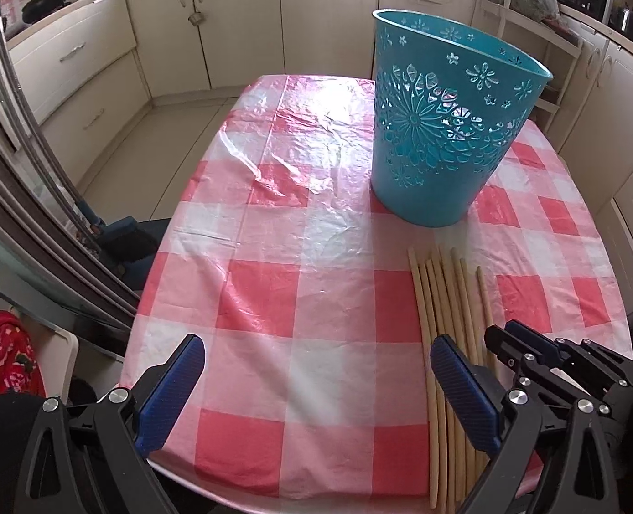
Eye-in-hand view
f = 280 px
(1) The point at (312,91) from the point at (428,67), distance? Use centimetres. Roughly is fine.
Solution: 28 cm
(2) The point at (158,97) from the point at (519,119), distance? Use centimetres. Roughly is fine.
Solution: 157 cm
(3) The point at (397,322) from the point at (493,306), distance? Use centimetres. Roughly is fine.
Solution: 9 cm
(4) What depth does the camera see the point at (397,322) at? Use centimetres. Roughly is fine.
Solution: 19 cm
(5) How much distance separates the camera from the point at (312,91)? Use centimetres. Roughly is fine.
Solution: 35 cm
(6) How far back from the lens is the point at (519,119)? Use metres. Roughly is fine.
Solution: 0.13 m
